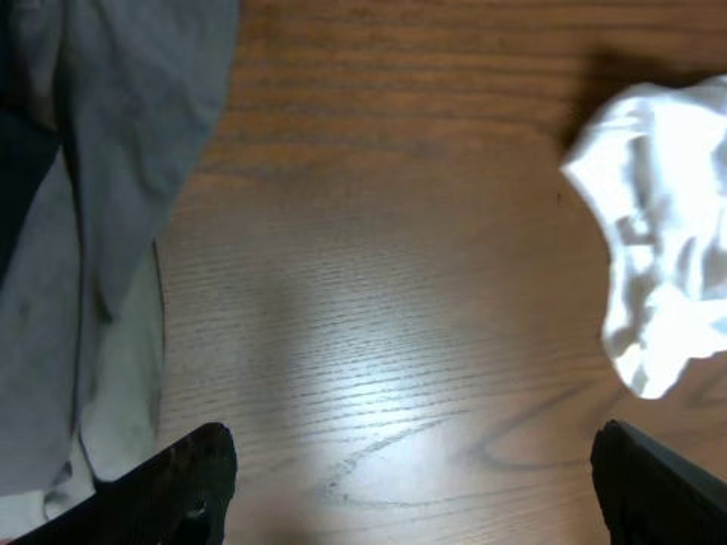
Question: Which border of the frame, left or right, lies nearest the black garment at 3,150?
Answer: Left

Question: Which side of the grey garment at 124,59 do I nudge, right or left, so it ends up closer to the middle of the image?
Answer: Left

Question: If you pull the black garment at 3,150 toward the centre of the photo, on which side of it are you, left or right?
Answer: Right

